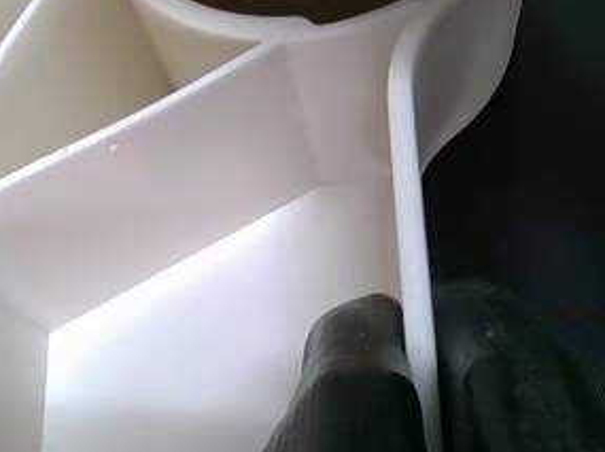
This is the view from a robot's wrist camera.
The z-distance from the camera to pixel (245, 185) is 140 mm.
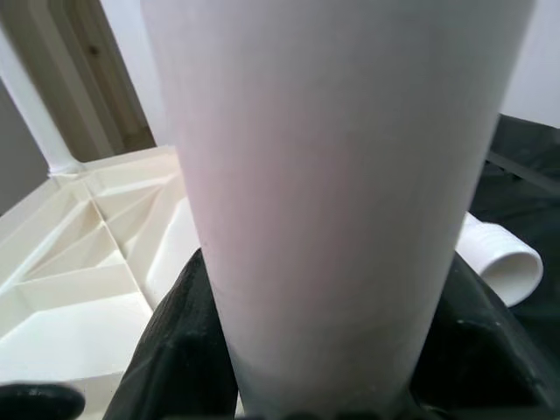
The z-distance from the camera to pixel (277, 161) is 46 mm.
